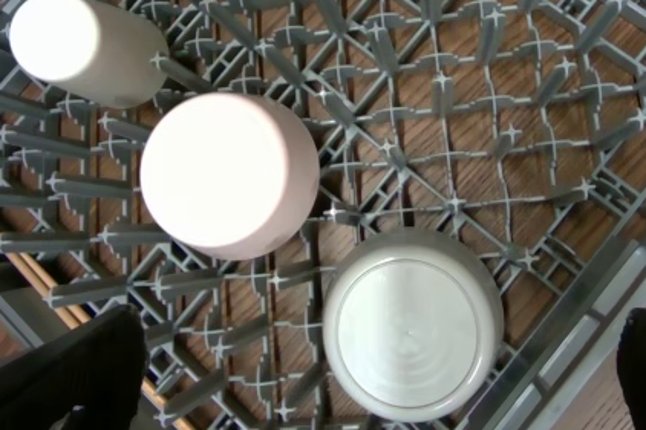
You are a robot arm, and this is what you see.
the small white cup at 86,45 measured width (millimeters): 62
